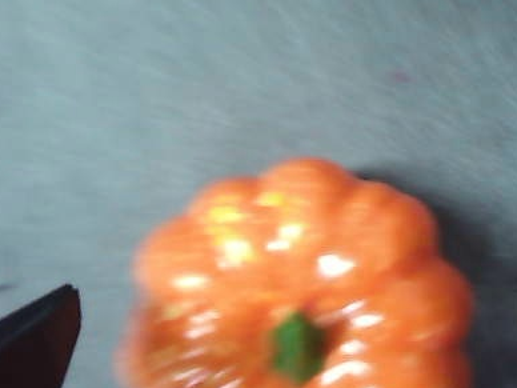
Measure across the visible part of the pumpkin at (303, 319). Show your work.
True size ≈ 7.8 cm
Edges: (132, 319), (469, 319)
Apparent size = 469 - 132 = 337 px
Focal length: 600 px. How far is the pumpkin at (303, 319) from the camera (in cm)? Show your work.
Distance from the camera = focal length × true size / apparent size = 600 × 7.8 / 337 = 13.9 cm
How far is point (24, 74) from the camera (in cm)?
20.1
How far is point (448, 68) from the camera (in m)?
0.186
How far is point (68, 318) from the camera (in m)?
0.118
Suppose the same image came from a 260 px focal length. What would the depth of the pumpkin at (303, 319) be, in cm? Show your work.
Distance from the camera = focal length × true size / apparent size = 260 × 7.8 / 337 = 6.0 cm
